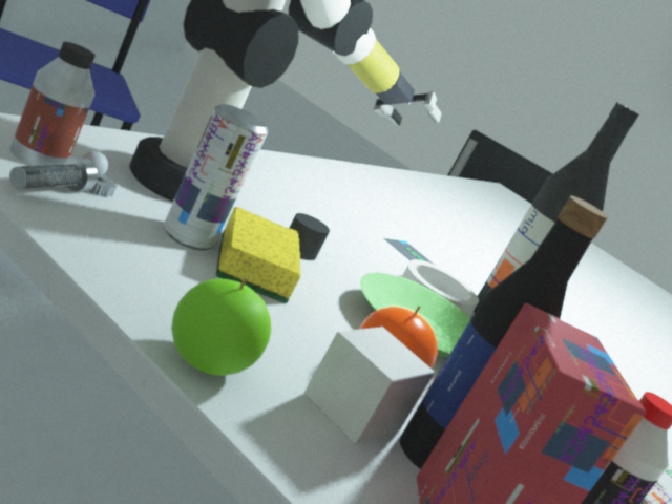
Tell me if the can at (214, 176) is beyond 30 centimetres from the camera. Answer: yes
Compute the depth difference, the spot at (38, 349) minus the gear at (104, 186). No need to be exact. Answer: ~116 centimetres
When you look at this picture and think about how far things are from the camera, which would you say is nearer, the cube at (368, 383) or the sponge at (259, 255)? Answer: the cube
Estimate depth: the spot at (531, 238). No need to be exact. Answer: ~92 centimetres
Work out which of the spot at (0, 1) and the spot at (650, 471) is closer to the camera. Answer: the spot at (650, 471)
Distance between the spot at (0, 1) and the spot at (350, 474) please
No need to be exact. Answer: ~230 centimetres
